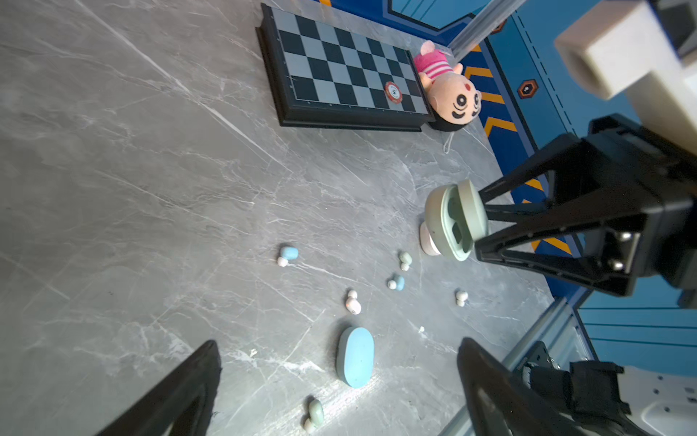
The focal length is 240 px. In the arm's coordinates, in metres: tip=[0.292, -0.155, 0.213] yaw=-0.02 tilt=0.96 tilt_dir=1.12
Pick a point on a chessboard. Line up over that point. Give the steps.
Chessboard: pixel (342, 79)
Spot straight below the gripper: (238, 331)
Error right in the picture ≈ 0.098 m
Error up in the picture ≈ 0.337 m
Picture right, in the arm's axes = (cos(yaw), sin(yaw)) = (cos(-0.02), sin(-0.02)) = (1.000, -0.020)
Picture up, in the arm's axes = (-sin(yaw), cos(yaw)) = (0.020, 1.000)
Move = error right × picture right + error up × picture up = 0.098 × (1.000, -0.020) + 0.337 × (0.020, 1.000) = (0.105, 0.335) m
New position = tip + move = (0.292, -0.155) + (0.105, 0.335) = (0.397, 0.180) m
Distance to move = √(0.105² + 0.335²) = 0.351 m
Lined up before the move (within 0.02 m)? 0.351 ≥ 0.02, so no
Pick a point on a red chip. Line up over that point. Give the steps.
Red chip: pixel (393, 91)
Spot straight below the gripper: (238, 331)
Error right in the picture ≈ 0.203 m
Error up in the picture ≈ 0.365 m
Picture right, in the arm's axes = (cos(yaw), sin(yaw)) = (cos(-0.02), sin(-0.02)) = (1.000, -0.020)
Picture up, in the arm's axes = (-sin(yaw), cos(yaw)) = (0.020, 1.000)
Move = error right × picture right + error up × picture up = 0.203 × (1.000, -0.020) + 0.365 × (0.020, 1.000) = (0.210, 0.361) m
New position = tip + move = (0.292, -0.155) + (0.210, 0.361) = (0.502, 0.206) m
Distance to move = √(0.210² + 0.361²) = 0.418 m
Lined up before the move (within 0.02 m)? 0.418 ≥ 0.02, so no
